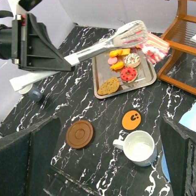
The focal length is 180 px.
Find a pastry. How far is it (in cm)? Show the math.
Pixel: (153, 46)
Edges: (146, 58), (161, 38)
Apparent span = √((161 − 146)² + (58 − 38)²) = 25 px
Physical span ≈ 4.8 cm
Distance from the camera = focal length × physical span / apparent span = 180 × 4.8 / 25 = 34.6 cm
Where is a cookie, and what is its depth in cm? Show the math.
Pixel: (109, 85)
Edges: (98, 94), (119, 81)
Apparent span = √((119 − 98)² + (94 − 81)²) = 25 px
Physical span ≈ 10.0 cm
Distance from the camera = focal length × physical span / apparent span = 180 × 10.0 / 25 = 72.0 cm
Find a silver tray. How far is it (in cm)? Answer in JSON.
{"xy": [101, 76], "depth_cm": 79.0}
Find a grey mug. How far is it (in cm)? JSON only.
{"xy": [34, 93], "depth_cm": 78.2}
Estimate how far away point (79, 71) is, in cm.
85.2
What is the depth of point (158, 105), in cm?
63.9
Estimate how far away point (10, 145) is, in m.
0.082
